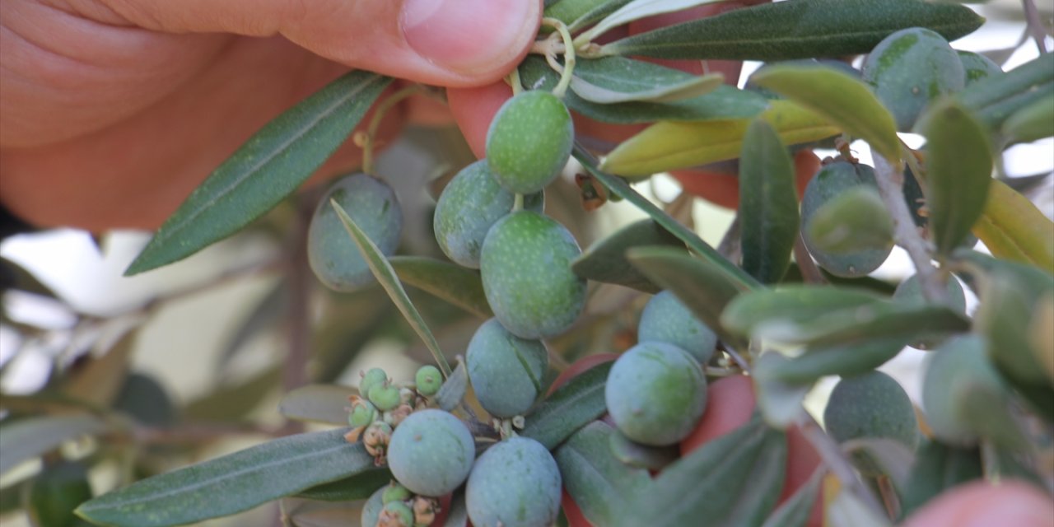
d(the yellowing leaf at pixel <710, 140>, the narrow green leaf at pixel <263, 170>) ... 68 mm
the narrow green leaf at pixel <263, 170> camera depth ... 217 mm
range to the yellowing leaf at pixel <710, 140> ... 189 mm
the unripe olive at pixel <531, 275> camera distance ... 184 mm
nearer of the spot at pixel <473, 109> and the spot at pixel <939, 156> ... The spot at pixel <939, 156>
dist the unripe olive at pixel <531, 275> to the spot at pixel <767, 211> ... 30 mm
depth of the spot at pixel <767, 211> ... 180 mm
3D distance between the spot at pixel <939, 156> and the spot at pixel <297, 11> ... 104 mm
